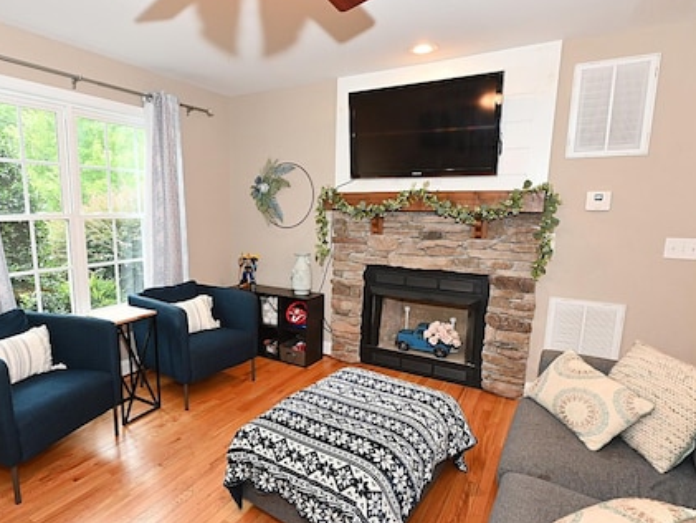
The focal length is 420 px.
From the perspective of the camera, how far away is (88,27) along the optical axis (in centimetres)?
245

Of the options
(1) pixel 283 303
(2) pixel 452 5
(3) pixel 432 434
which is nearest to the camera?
(3) pixel 432 434

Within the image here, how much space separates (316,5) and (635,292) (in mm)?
2647

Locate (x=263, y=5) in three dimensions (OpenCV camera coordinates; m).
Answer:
(-0.48, -1.39, 2.30)

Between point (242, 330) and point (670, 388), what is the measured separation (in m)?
2.53

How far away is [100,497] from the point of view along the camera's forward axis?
1.86 m

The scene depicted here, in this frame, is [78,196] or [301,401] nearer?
[301,401]

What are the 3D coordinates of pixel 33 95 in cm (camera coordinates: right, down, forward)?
(-206, -109, 253)

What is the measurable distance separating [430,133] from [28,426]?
3083 millimetres

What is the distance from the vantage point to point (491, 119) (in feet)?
10.2

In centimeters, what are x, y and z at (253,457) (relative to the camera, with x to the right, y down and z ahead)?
(-42, 85, 176)

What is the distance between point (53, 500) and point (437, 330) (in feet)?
9.23

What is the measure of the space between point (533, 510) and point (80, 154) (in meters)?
3.30

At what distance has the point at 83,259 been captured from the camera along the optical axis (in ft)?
9.53

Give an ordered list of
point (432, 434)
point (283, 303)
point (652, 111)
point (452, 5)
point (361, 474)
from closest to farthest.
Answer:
point (361, 474) < point (432, 434) < point (452, 5) < point (652, 111) < point (283, 303)

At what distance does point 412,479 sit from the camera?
171 cm

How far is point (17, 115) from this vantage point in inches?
97.2

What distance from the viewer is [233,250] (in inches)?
170

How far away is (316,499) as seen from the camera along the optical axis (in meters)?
1.61

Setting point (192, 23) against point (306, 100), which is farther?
point (306, 100)

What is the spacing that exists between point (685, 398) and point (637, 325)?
133cm

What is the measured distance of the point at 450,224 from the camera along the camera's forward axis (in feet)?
10.9

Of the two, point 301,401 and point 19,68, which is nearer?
point 301,401
